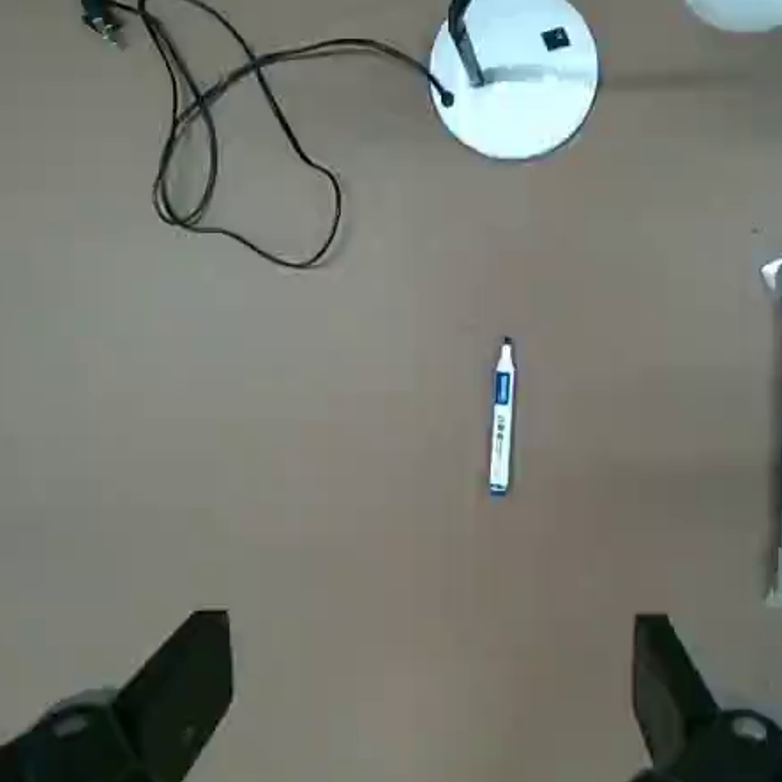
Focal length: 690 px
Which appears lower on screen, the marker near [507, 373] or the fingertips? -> the fingertips
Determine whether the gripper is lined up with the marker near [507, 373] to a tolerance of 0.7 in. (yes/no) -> no
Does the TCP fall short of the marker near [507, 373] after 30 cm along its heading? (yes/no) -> yes
